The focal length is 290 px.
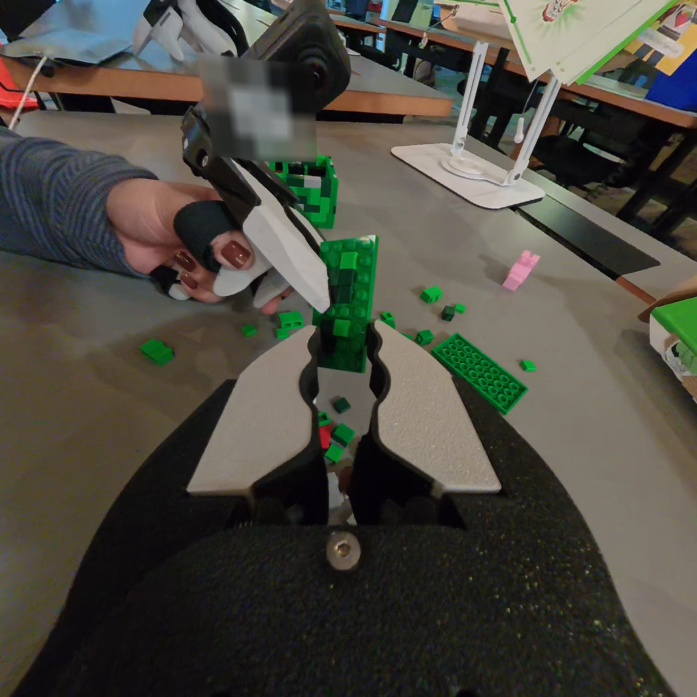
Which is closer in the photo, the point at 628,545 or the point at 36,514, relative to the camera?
the point at 36,514

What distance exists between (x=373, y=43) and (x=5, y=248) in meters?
4.876

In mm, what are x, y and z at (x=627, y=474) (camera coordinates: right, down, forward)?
(172, 78, 181)

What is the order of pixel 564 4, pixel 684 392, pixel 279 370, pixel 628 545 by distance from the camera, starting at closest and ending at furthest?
1. pixel 279 370
2. pixel 628 545
3. pixel 684 392
4. pixel 564 4

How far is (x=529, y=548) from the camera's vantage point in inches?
2.11

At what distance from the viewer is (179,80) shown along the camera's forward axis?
1.447 feet

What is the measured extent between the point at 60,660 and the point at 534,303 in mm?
337

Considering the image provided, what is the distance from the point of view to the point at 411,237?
32.9 cm

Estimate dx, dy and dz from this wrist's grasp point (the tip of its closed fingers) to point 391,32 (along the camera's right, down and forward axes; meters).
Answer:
(0.347, -2.537, 2.209)

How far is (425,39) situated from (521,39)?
9.96 inches

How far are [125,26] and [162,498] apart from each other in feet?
3.328

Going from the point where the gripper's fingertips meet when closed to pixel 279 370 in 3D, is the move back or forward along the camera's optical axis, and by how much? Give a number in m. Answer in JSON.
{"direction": "back", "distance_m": 0.047}

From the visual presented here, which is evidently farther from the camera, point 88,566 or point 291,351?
point 291,351

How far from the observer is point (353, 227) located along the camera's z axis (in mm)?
324

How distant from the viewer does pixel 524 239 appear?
36.3cm

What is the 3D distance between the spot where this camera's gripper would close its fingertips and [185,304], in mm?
145

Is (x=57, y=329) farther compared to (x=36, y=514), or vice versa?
(x=57, y=329)

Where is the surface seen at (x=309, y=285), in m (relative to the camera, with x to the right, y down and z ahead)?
(-0.018, -0.029, 0.135)

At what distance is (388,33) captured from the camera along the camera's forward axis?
2388mm

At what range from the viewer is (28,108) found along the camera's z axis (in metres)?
0.651

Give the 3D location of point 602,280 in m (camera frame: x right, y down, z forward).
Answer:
(0.282, -0.075, 0.325)

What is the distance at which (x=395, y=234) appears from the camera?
328 mm

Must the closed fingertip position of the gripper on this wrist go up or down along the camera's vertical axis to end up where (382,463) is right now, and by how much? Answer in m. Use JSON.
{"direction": "down", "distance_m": 0.037}

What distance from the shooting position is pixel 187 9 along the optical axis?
0.451 meters

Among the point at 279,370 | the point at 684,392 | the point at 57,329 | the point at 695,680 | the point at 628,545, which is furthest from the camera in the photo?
the point at 684,392

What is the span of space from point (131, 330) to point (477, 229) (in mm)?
374

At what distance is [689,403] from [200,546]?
336 millimetres
